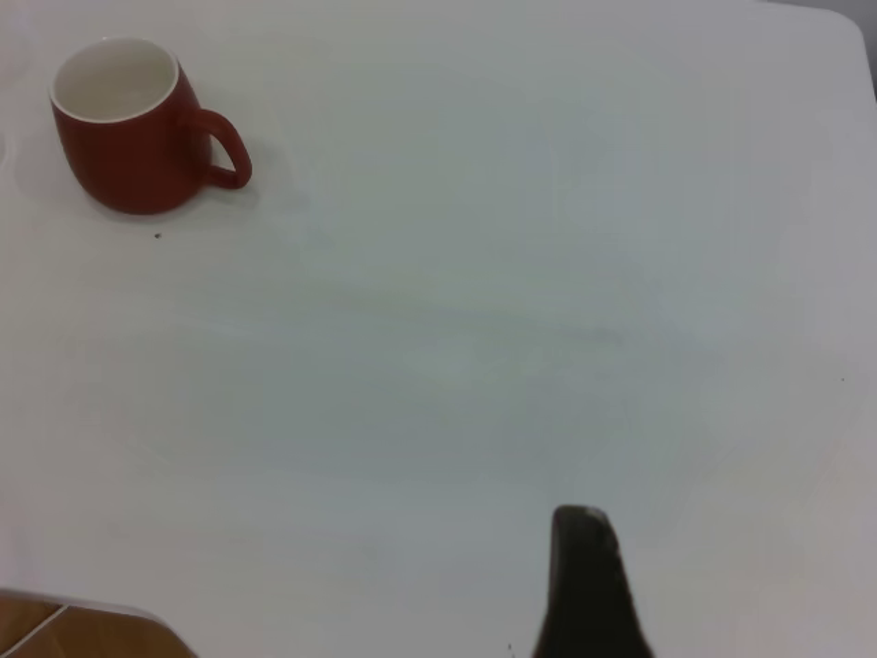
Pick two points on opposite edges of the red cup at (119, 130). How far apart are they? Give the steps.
Physical size ≈ 8.9 cm
Edges: (64, 148), (199, 105)
Size in pixels = √((199 − 64)² + (148 − 105)²) = 142 px
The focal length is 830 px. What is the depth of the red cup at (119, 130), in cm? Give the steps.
Depth = focal length × physical size ÷ size in pixels = 830 × 8.9 ÷ 142 = 52.0 cm
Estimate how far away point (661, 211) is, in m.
0.60
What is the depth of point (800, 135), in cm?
63.7
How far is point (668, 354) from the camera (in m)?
0.54
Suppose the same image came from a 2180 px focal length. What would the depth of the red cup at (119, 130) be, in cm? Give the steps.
Depth = focal length × physical size ÷ size in pixels = 2180 × 8.9 ÷ 142 = 136.6 cm
